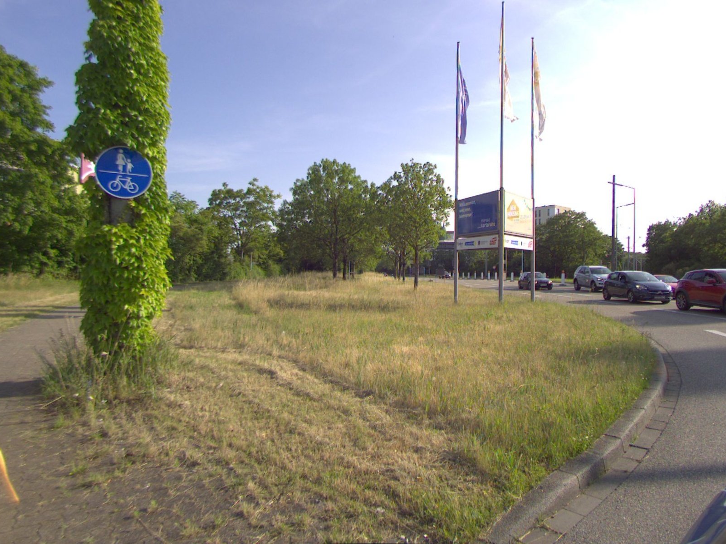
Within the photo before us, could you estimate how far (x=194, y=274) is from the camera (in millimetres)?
42243

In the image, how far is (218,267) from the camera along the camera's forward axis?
45831mm

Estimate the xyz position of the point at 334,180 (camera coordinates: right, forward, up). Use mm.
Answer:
(-2636, 41102, 8055)

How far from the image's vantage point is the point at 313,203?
114ft

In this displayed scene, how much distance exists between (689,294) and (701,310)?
4.31ft

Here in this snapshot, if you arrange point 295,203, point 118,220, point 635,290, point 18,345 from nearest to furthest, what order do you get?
point 18,345
point 635,290
point 118,220
point 295,203

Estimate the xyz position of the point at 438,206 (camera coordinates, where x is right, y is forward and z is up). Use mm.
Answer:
(5497, 32843, 4598)

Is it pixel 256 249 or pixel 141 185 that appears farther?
pixel 256 249

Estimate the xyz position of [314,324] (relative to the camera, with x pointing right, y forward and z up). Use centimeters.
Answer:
(-109, 1022, -114)

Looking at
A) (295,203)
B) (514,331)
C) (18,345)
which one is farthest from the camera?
(295,203)

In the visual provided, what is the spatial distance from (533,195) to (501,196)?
3.21 metres

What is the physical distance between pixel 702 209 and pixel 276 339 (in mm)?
78747

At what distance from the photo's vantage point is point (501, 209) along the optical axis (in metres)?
16.5

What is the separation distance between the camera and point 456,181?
19497mm

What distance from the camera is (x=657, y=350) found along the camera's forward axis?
24.8 feet

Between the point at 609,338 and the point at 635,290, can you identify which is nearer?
the point at 609,338

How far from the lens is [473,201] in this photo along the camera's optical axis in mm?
18292

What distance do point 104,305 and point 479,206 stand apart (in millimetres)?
14607

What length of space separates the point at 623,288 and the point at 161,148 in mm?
21915

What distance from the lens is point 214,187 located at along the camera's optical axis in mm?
56494

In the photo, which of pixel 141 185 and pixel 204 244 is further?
pixel 204 244

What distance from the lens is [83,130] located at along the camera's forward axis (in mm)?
5104

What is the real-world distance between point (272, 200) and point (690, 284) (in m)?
44.3
